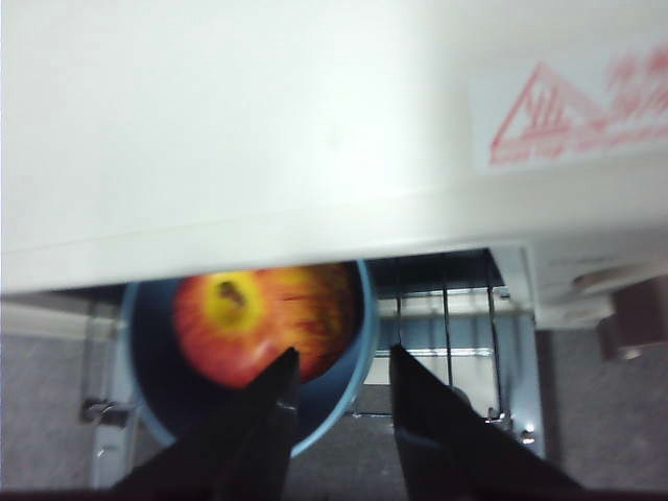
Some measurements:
Reading the photo as a north-up map, which of the oven roof at pixel (262, 125) or the apple at pixel (262, 314) would you reach first when walking in from its southern edge?

the apple

With only the camera's flash as light, would the apple at pixel (262, 314) receive less flash light than the oven roof at pixel (262, 125)?

yes

If the true camera distance of the oven roof at pixel (262, 125) were mistakenly recorded as the distance of the apple at pixel (262, 314), would the recorded value for the apple at pixel (262, 314) be too low or too high?

too low

